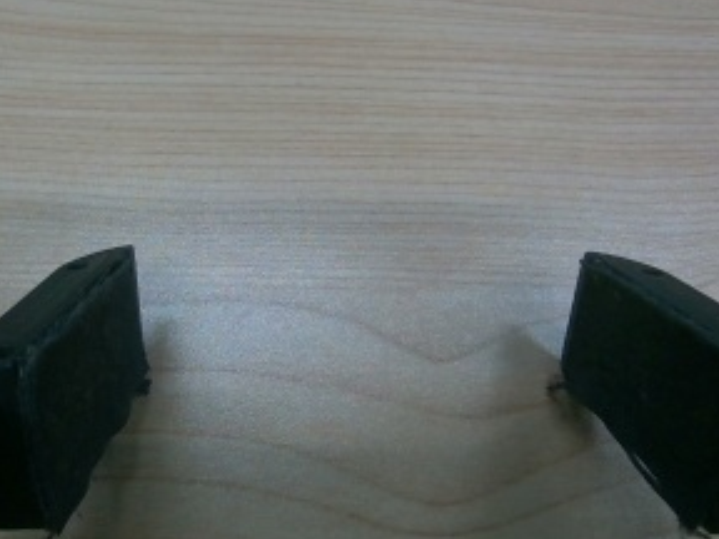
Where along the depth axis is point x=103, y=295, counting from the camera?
7.3 centimeters, roughly.
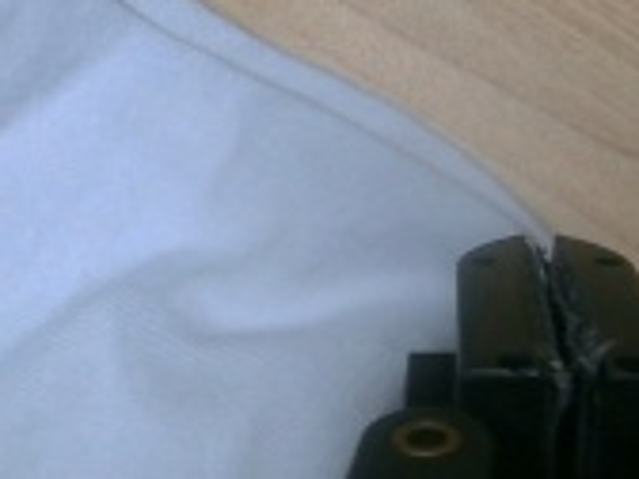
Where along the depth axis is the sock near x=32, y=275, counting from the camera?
11.7 centimeters, roughly.
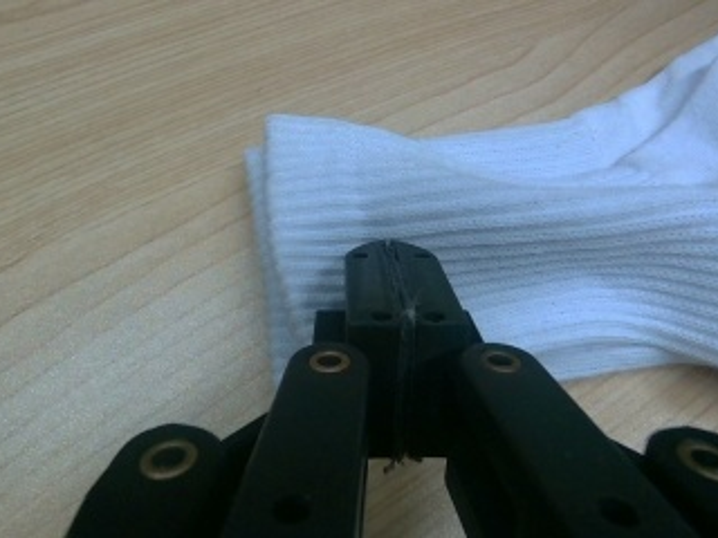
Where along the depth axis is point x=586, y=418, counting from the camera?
6.2 centimeters, roughly.
